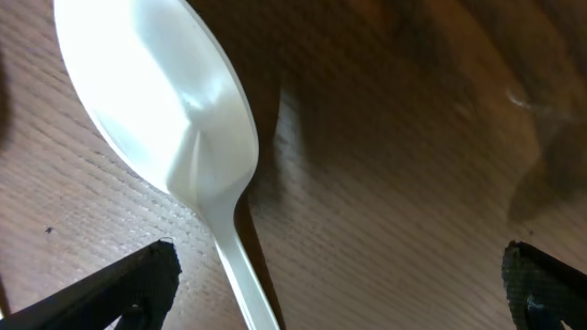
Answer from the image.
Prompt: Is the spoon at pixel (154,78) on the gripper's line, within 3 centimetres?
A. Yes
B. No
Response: B

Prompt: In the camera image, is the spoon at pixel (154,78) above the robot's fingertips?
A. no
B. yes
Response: B

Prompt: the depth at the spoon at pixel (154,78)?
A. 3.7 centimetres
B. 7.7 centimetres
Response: B

